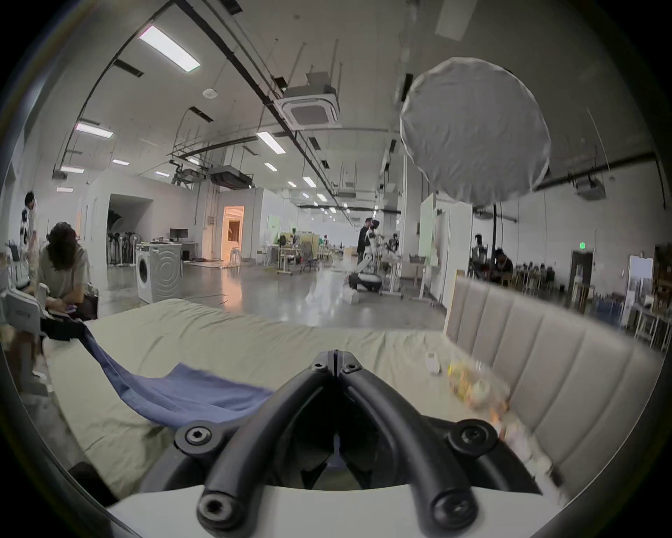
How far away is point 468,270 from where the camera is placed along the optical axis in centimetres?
223.7

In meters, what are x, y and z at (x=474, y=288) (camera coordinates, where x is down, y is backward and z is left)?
(0.088, -0.746, -0.618)

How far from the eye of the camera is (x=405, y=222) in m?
5.504

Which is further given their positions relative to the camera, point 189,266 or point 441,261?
point 189,266

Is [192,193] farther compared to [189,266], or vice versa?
[192,193]

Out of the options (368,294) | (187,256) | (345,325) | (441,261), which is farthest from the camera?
(187,256)

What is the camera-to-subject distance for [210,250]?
6796 millimetres

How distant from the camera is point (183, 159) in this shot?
469.4 centimetres

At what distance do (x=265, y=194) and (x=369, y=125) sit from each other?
14.618ft

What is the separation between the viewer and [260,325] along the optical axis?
971mm

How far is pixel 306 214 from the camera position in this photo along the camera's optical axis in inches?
293.47

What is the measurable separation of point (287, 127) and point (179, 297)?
413.2 cm

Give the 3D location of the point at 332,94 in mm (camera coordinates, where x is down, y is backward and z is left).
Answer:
(-2654, -2244, 56)

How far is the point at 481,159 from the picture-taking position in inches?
29.39

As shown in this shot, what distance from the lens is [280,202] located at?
7.485 meters

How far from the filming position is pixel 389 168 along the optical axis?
21.998 ft

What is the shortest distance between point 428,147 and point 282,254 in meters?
5.918

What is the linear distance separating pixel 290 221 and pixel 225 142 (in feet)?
13.028

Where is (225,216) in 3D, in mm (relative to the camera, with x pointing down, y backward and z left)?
(-2043, -6850, 4347)

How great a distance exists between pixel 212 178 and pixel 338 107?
17.935 ft

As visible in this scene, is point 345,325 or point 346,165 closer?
point 345,325

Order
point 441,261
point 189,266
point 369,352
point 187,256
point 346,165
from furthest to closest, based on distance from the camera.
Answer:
point 346,165
point 187,256
point 189,266
point 441,261
point 369,352

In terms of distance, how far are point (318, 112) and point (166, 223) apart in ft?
20.595
